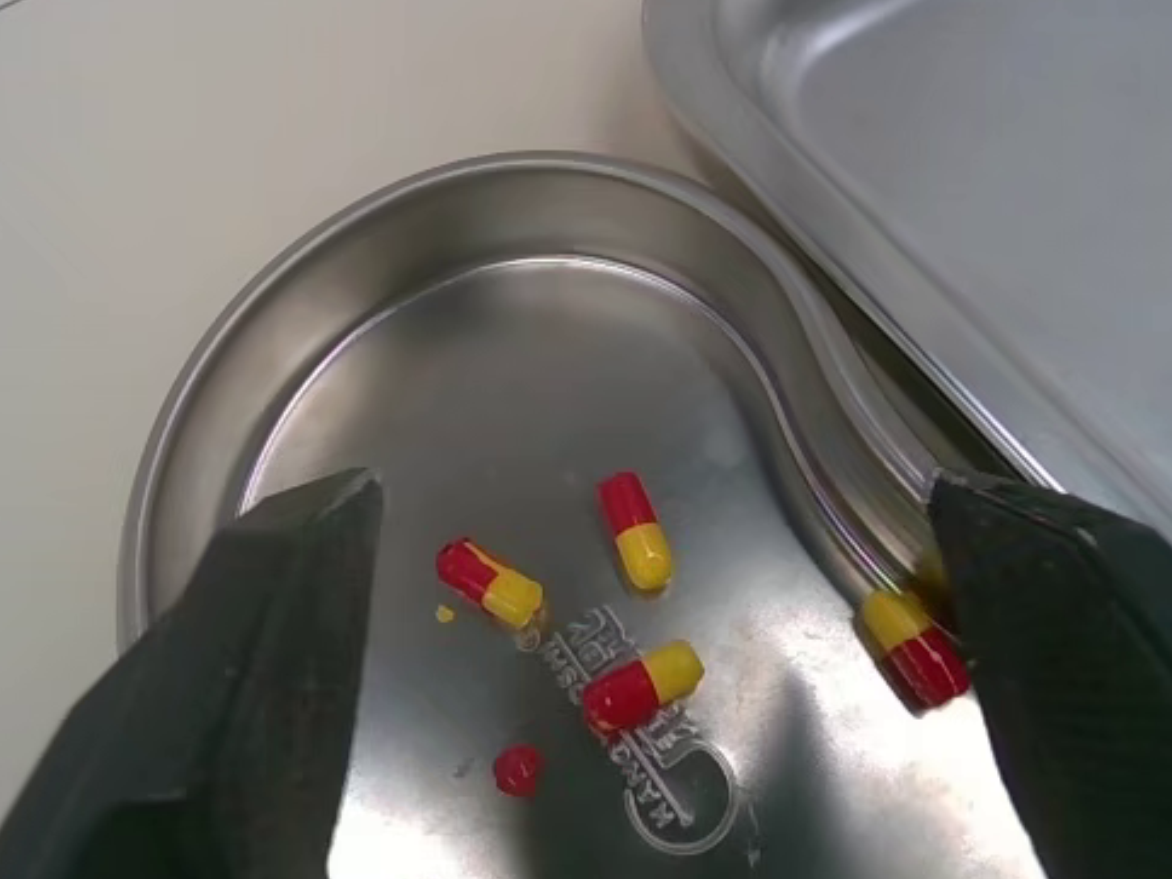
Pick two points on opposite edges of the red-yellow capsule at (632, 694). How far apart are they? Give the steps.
True span ~ 1.8 cm
Endpoints: (587, 715), (702, 663)
Span in pixels = sqrt((702 - 587)**2 + (715 - 663)**2) = 126 px
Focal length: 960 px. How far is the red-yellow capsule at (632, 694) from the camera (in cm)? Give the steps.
Distance from the camera = focal length * true span / span in pixels = 960 * 1.8 / 126 = 13.7 cm
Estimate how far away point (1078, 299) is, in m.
0.162
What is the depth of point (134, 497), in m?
0.137
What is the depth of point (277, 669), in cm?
6.8
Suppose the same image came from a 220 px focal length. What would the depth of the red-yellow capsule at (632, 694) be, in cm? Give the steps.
Distance from the camera = focal length * true span / span in pixels = 220 * 1.8 / 126 = 3.1 cm
